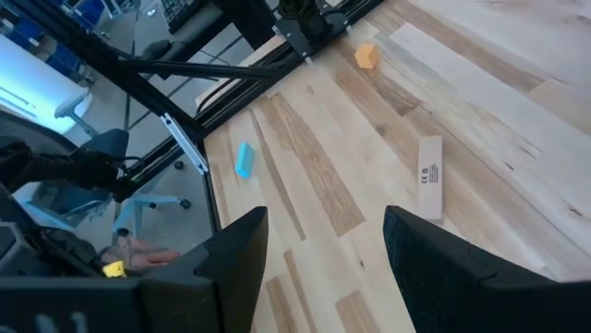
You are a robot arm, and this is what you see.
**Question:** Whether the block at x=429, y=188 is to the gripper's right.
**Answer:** Yes

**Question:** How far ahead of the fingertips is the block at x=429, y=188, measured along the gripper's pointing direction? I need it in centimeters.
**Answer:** 25.2cm

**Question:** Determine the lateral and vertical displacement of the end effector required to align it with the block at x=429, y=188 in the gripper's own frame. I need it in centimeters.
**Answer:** Right 15.6cm, down 10.0cm

